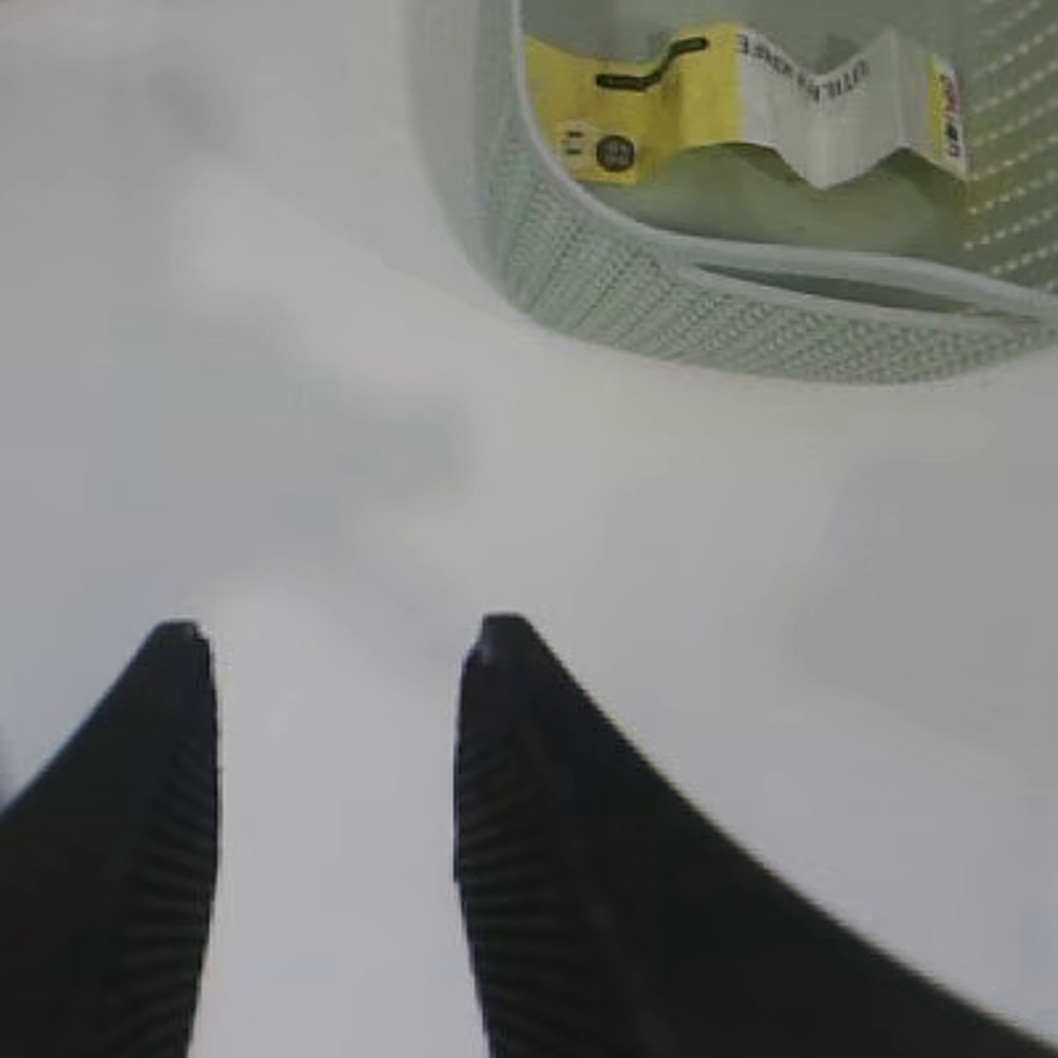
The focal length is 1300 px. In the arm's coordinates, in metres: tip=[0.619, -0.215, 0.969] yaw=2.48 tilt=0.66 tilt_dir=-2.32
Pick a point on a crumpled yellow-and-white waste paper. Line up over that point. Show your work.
Crumpled yellow-and-white waste paper: pixel (738, 96)
Spot straight below the gripper: (261, 674)
Error right in the image ≈ 0.118 m
Error up in the image ≈ 0.140 m
Image right, in the arm's axes = (cos(yaw), sin(yaw)) = (cos(2.48), sin(2.48)) = (-0.789, 0.614)
Image up, in the arm's axes = (-sin(yaw), cos(yaw)) = (-0.614, -0.789)
Move = error right · image right + error up · image up = 0.118 · (-0.789, 0.614) + 0.140 · (-0.614, -0.789) = (-0.179, -0.038) m
New position = tip + move = (0.619, -0.215) + (-0.179, -0.038) = (0.440, -0.253) m
Distance to move = √((-0.179)² + (-0.038)²) = 0.183 m
Lined up before moving (within 0.02 m)? 0.183 ≥ 0.02, so no
